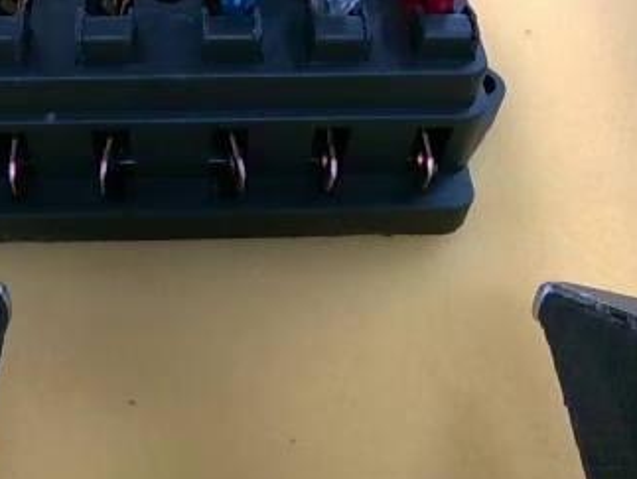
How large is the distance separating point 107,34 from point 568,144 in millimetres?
84

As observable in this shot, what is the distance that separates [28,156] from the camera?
0.11 meters

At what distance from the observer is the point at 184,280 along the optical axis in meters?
0.12

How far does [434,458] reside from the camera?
11.0 centimetres

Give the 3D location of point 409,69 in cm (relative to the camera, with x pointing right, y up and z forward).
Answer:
(1.2, 2.4, 11.4)

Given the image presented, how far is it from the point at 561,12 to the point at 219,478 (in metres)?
0.12

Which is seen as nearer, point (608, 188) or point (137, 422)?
point (137, 422)

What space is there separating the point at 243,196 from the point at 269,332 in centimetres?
2.2

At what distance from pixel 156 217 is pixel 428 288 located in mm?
44

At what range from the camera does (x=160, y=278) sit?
0.397ft

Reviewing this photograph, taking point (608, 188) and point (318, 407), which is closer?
point (318, 407)

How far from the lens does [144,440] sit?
10.6 centimetres

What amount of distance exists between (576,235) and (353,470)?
5.6cm

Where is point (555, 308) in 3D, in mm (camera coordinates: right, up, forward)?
(29, -9, 101)

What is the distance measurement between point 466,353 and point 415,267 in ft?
0.05

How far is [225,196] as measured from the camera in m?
0.12

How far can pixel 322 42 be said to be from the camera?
0.358 feet

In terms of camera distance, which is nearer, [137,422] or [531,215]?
[137,422]

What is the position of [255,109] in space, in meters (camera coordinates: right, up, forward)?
(-0.010, 0.019, 0.115)

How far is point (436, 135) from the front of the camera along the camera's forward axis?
0.409 feet

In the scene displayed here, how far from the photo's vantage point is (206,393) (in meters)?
0.11
